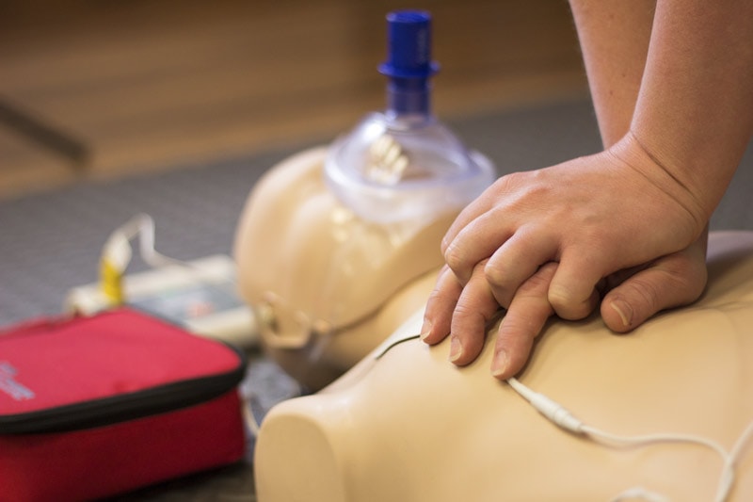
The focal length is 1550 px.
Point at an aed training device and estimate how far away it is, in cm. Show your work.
Position in the image: (168, 288)
Opposite edges: (100, 267), (252, 315)
Size in the image = sqrt((252 - 100)^2 + (315 - 267)^2) = 159 px
Actual size: about 12.0 cm
Distance = focal length * actual size / size in the image = 1550 * 12.0 / 159 = 117.0 cm
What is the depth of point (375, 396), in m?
0.757
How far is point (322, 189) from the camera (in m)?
1.030
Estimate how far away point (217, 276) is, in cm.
121.0
